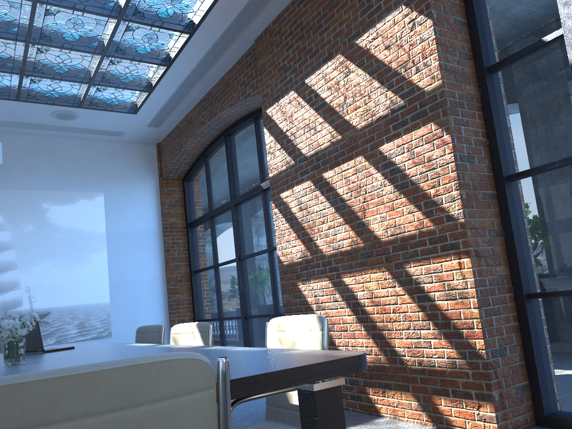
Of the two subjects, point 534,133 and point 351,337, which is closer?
point 534,133

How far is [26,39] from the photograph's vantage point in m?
5.20

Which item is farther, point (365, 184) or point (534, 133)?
point (365, 184)

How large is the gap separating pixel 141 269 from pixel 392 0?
5979 millimetres

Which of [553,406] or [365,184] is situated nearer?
[553,406]

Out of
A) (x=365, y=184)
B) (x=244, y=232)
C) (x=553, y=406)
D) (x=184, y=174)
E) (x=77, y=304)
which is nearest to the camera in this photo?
(x=553, y=406)

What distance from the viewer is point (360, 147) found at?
13.7 feet

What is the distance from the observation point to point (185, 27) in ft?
17.4

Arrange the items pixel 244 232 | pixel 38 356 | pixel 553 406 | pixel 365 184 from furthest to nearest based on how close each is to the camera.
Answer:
pixel 244 232
pixel 365 184
pixel 38 356
pixel 553 406

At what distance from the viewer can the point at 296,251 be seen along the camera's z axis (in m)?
5.02

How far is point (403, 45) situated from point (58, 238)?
6.08 meters

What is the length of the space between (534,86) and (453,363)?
1.96 meters

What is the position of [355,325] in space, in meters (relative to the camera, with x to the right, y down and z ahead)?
(0.60, 0.78, 4.25)

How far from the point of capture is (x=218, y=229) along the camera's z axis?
7744mm

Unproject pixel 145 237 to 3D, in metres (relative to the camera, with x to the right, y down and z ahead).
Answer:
(-2.38, 0.06, 8.37)

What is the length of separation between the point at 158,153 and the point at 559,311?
702cm

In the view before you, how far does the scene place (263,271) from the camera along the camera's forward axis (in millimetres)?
6573

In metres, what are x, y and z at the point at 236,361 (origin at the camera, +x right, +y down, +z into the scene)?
(-0.17, 0.43, 1.68)

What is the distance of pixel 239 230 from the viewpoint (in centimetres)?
713

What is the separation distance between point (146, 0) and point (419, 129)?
3005mm

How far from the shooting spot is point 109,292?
790cm

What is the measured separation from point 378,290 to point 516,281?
3.42 feet

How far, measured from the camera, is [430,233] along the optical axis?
3.54 m
